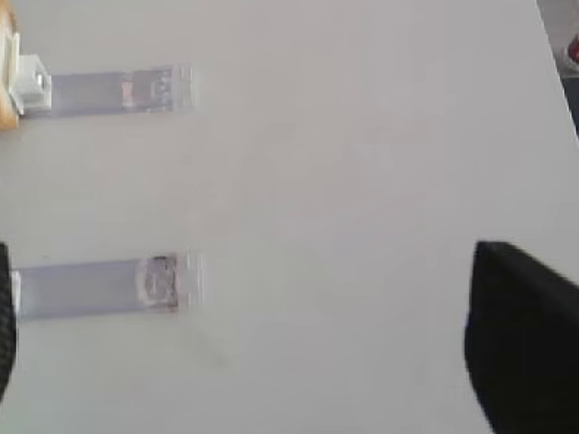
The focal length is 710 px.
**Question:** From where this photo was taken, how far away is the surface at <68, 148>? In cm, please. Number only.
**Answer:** 50.5

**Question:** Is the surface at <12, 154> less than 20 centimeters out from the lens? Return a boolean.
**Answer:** False

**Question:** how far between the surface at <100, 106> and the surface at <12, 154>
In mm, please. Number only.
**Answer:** 71

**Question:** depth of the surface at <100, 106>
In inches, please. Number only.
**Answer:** 20.4

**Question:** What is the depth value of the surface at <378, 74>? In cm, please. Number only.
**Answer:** 54.0

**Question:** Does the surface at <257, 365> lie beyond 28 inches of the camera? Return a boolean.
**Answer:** False

